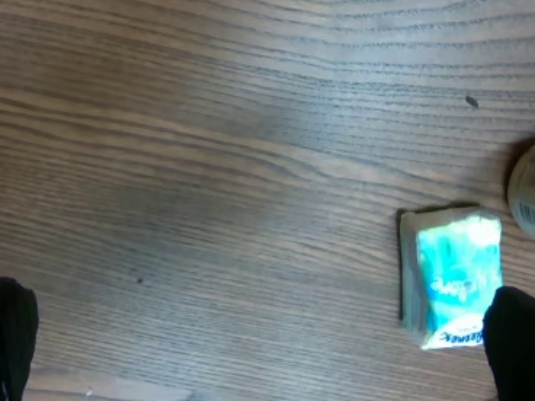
**Question:** Which side of the snack packet near (451, 239) would you tap to send it away from the middle of the picture, right or left?
**Answer:** left

**Question:** If you kept only the pixel columns with index below width / 2, would the snack packet near (451, 239) still be visible?
**Answer:** no

